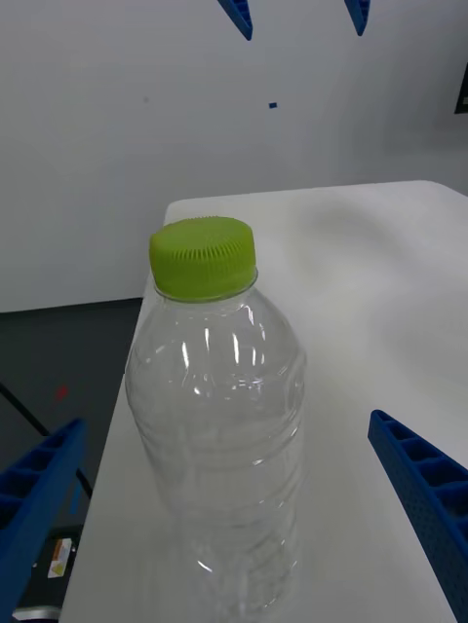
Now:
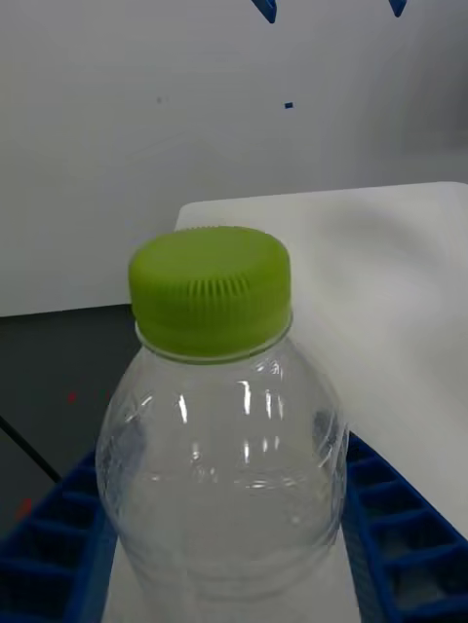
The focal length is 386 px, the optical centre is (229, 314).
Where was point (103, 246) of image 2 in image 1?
[92, 243]
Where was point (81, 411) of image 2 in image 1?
[72, 405]
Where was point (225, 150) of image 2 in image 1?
[211, 148]
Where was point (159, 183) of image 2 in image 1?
[147, 181]
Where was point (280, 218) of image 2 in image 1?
[263, 214]
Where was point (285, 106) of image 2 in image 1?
[269, 106]
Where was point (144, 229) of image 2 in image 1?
[132, 226]
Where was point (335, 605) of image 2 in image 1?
[301, 529]
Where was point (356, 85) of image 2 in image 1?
[338, 85]
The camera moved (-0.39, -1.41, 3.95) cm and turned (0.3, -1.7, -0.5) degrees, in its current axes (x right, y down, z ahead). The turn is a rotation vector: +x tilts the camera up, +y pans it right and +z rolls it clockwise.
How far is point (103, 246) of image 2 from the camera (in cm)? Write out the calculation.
In image 1: (92, 243)
Lens distortion: small
Corrected for the turn = (92, 243) rotated by (-0.3, 1.7, 0.5) degrees = (105, 245)
Parallax in x = 105 - 103 = 2 px, too small to triangulate
Estimated depth ≈ 176.4 cm
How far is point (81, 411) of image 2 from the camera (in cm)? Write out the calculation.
In image 1: (72, 405)
Lens distortion: small
Corrected for the turn = (72, 405) rotated by (-0.3, 1.7, 0.5) degrees = (84, 405)
Parallax in y = 405 - 411 = -6 px, too small to triangulate
Estimated depth ≈ 139.4 cm
